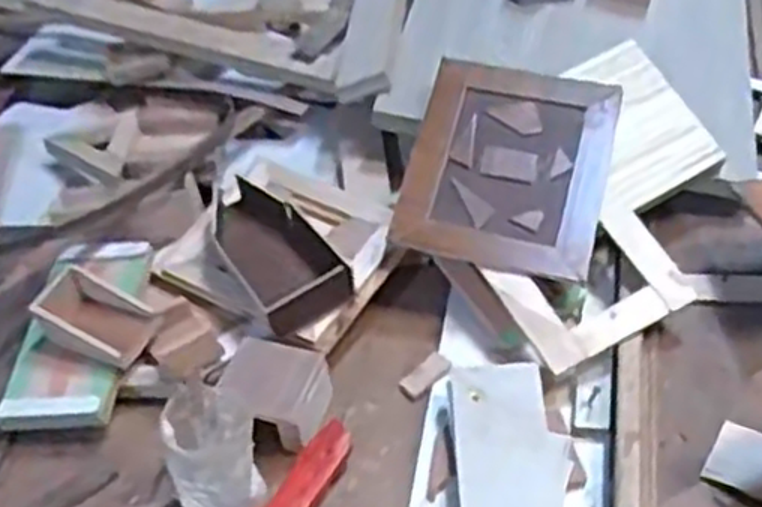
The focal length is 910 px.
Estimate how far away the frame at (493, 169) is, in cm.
76.4
